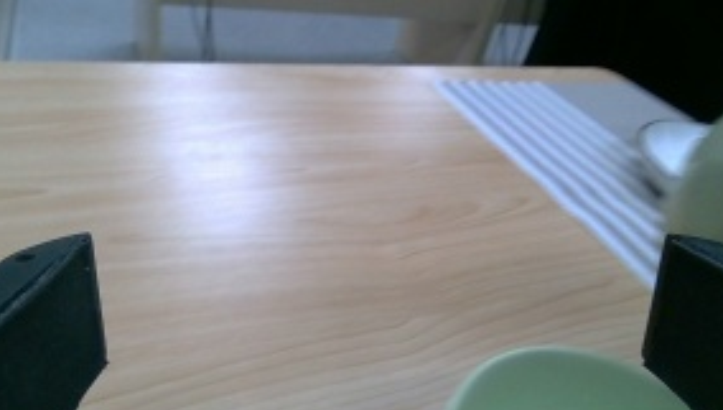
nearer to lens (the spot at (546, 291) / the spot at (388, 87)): spot at (546, 291)
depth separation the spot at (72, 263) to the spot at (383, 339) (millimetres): 221
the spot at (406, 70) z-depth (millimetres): 609
